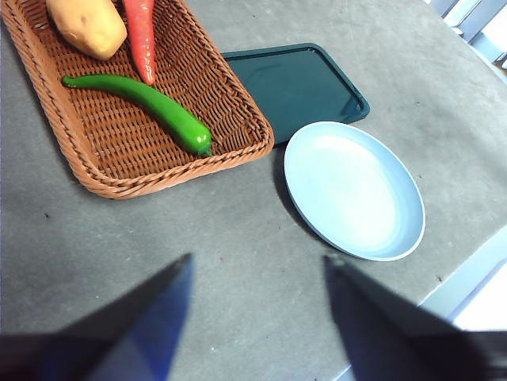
Of the two upright gridlines in a rule-of-thirds overlay, which one, right or left, is closer to the potato? Left.
If something struck the potato on its left as seen in the photo, would the potato move toward the edge or the middle of the frame? The middle.
